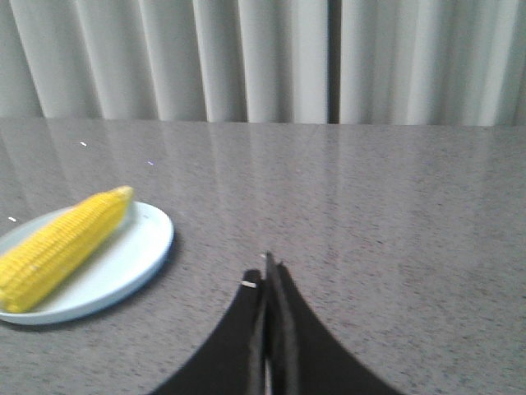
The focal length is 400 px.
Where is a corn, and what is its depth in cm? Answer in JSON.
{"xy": [34, 267], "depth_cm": 34.9}
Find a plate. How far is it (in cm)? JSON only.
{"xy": [132, 254], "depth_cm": 41.6}
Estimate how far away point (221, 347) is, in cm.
7.5
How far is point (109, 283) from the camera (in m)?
0.378
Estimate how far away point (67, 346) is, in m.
0.318
